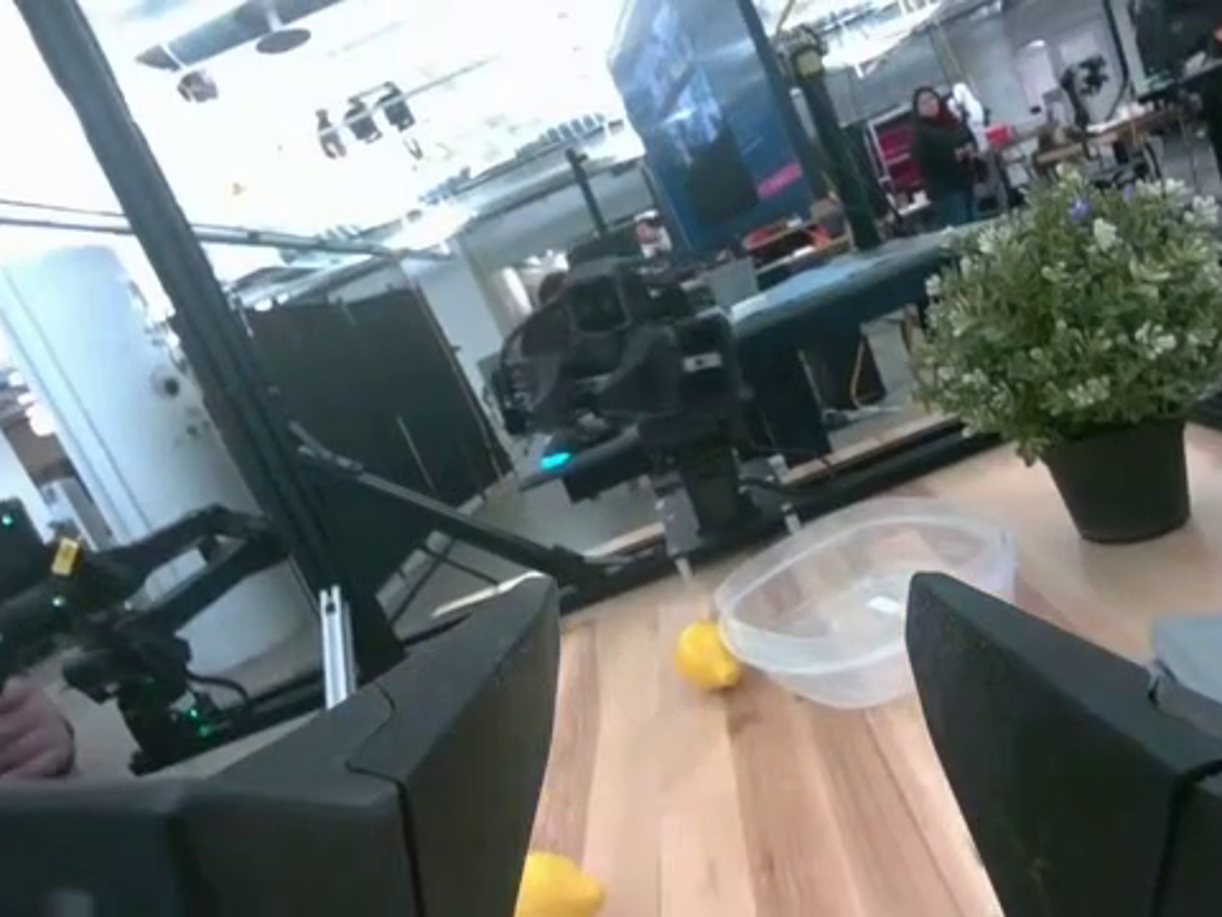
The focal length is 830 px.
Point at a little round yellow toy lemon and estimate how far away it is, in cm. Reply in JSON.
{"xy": [709, 663], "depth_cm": 52.3}
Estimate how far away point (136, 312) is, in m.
3.908
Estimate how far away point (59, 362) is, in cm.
364.8
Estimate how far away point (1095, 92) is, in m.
4.494
